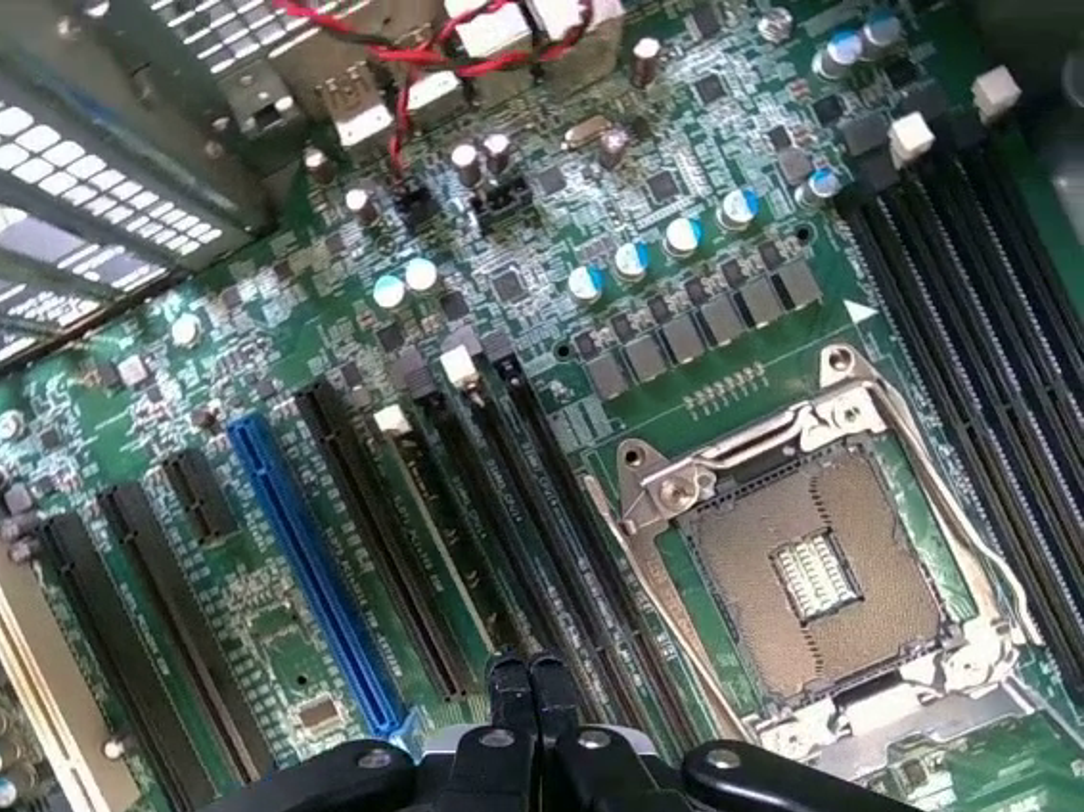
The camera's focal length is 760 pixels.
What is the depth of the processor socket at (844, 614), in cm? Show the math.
Physical size ≈ 8.4 cm
Opposite edges: (745, 428), (907, 730)
Apparent size = √((907 − 745)² + (730 − 428)²) = 343 px
Distance from the camera = focal length × physical size ÷ apparent size = 760 × 8.4 ÷ 343 = 18.6 cm
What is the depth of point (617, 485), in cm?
19.6
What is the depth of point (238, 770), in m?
0.201
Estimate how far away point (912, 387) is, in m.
0.187
